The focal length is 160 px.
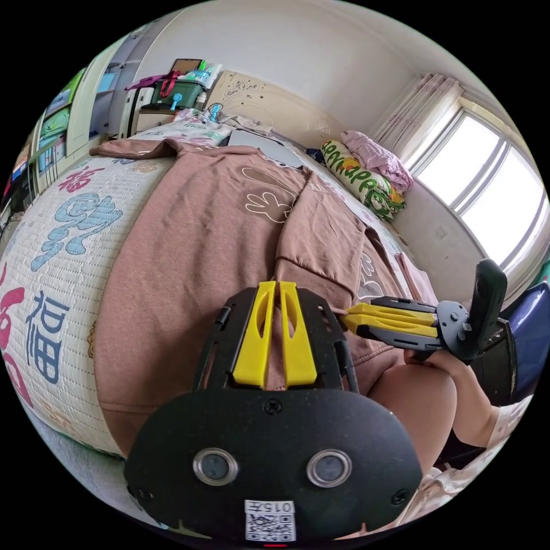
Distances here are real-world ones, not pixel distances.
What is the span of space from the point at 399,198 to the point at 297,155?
1.42m

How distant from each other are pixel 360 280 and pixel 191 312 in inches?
16.17

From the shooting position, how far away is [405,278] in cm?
75.4

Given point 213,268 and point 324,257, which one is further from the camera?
point 324,257

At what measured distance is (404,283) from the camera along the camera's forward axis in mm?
695

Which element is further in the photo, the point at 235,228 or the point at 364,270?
the point at 364,270

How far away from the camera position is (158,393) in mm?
118

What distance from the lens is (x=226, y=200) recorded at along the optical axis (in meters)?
0.34

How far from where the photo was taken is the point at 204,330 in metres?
0.18

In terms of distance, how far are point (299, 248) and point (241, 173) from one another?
0.35 meters

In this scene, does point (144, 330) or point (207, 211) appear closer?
point (144, 330)

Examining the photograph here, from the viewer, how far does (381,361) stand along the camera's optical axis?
0.883 ft

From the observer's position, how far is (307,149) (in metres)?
2.16

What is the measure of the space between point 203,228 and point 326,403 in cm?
30.6

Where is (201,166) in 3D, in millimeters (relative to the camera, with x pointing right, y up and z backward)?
(-232, 352, -392)

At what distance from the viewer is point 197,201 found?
0.30 m

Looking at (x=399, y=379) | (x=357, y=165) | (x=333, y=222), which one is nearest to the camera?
(x=399, y=379)

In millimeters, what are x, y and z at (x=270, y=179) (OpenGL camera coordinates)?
(-22, 377, -535)

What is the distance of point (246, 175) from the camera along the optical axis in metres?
0.47

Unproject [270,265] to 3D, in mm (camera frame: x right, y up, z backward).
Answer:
(-12, 27, -288)

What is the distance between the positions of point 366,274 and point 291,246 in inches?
11.05

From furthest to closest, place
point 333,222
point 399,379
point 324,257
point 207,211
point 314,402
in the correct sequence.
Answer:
point 333,222 > point 324,257 > point 207,211 > point 399,379 > point 314,402

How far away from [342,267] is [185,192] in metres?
0.42
